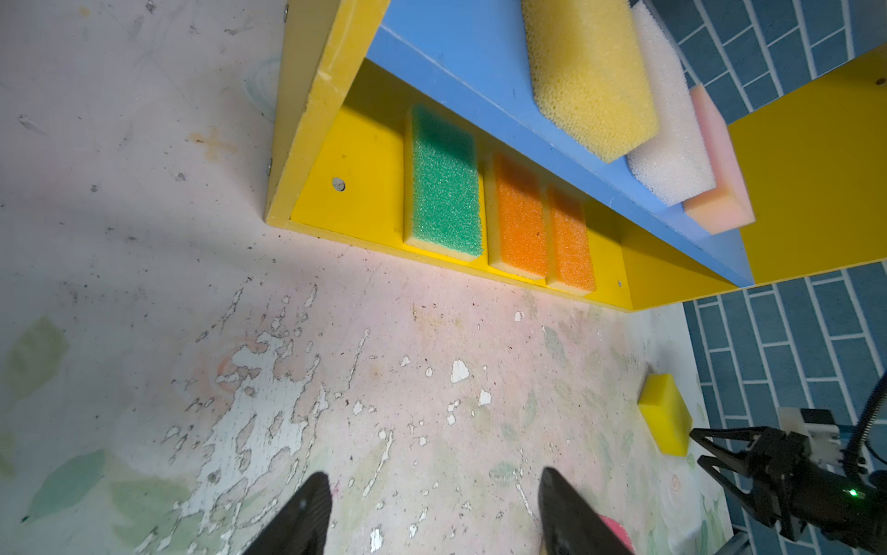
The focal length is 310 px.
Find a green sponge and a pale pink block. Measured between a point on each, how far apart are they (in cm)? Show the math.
Green sponge: pixel (441, 191), depth ≈ 25.8 cm
Pale pink block: pixel (719, 209), depth ≈ 24.9 cm
Gap across the image ≈ 22.3 cm
Depth gap = 25.8 - 24.9 = 0.9 cm
Straight-line distance = sqrt(gap across the image^2 + depth gap^2) = sqrt(22.3^2 + 0.9^2) = 22.3 cm
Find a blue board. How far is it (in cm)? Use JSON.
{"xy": [451, 47], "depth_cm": 11.5}
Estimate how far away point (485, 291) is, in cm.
31.2
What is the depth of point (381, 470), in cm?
21.4
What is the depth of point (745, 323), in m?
0.626
